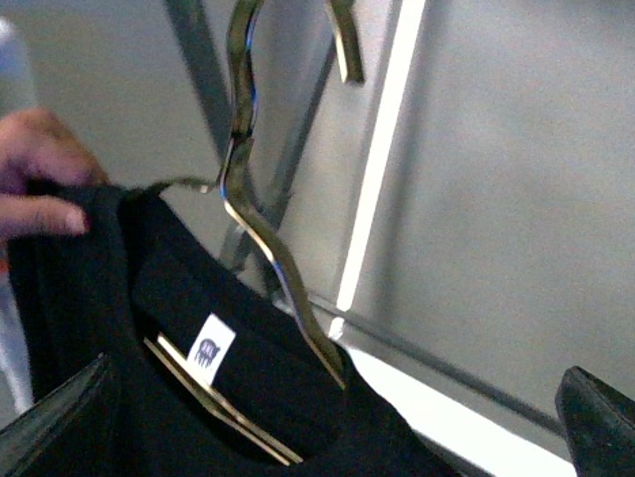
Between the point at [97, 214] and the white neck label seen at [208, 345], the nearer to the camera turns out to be the white neck label seen at [208, 345].
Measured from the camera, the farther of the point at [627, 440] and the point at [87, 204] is the point at [87, 204].
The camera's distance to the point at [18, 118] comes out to 13.2 inches.
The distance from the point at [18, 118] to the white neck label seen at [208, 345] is 7.9 inches.
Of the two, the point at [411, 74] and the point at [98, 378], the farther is the point at [411, 74].
